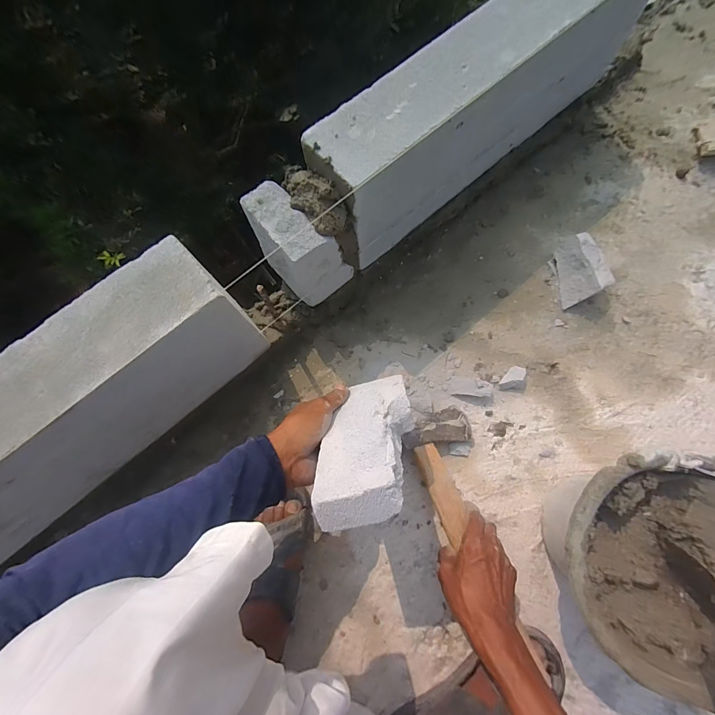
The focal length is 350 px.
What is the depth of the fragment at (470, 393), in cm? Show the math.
Opposite edges: (447, 384), (493, 396)
Actual span ≈ 7.5 cm
Span in the image = sqrt((493 - 447)^2 + (396 - 384)^2) = 48 px
Depth = focal length * actual span / span in the image = 350 * 7.5 / 48 = 54.7 cm
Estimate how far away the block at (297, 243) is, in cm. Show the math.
Opposite edges: (249, 192), (336, 291)
Actual span ≈ 18.4 cm
Span in the image = sqrt((336 - 249)^2 + (291 - 192)^2) = 132 px
Depth = focal length * actual span / span in the image = 350 * 18.4 / 132 = 48.8 cm
